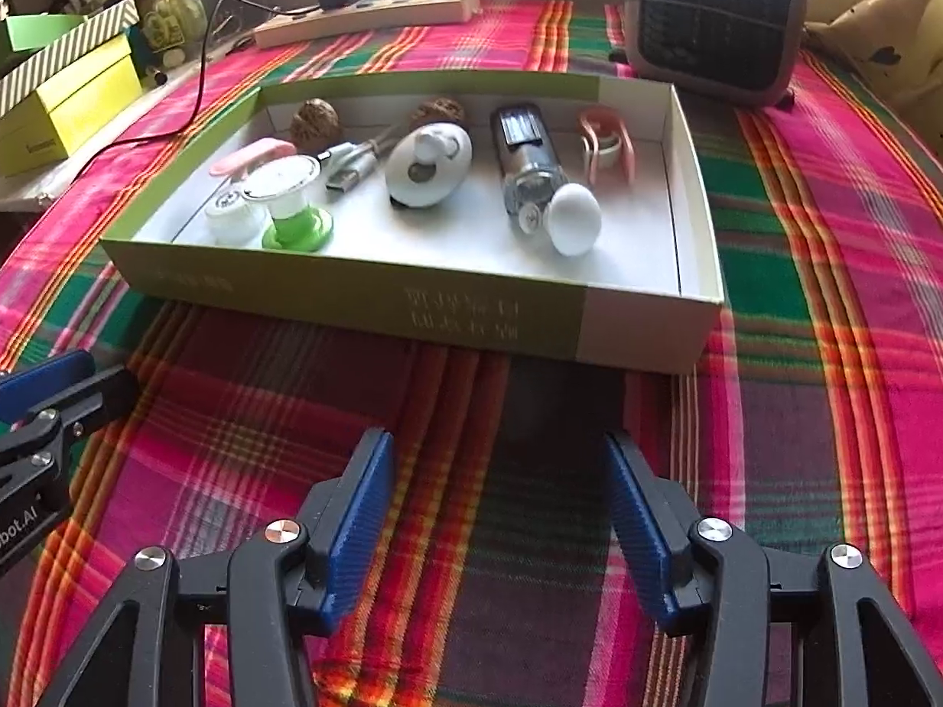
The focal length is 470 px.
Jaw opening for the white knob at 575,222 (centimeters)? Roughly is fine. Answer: 2 cm
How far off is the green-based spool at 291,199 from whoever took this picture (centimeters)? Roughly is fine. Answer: 17 cm
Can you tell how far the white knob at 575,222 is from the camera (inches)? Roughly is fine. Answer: 6 in
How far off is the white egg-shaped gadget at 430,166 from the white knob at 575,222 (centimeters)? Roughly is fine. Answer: 7 cm
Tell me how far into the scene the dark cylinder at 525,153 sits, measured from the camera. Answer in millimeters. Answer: 183 mm
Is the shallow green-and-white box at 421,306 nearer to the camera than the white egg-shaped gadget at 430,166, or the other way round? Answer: the shallow green-and-white box
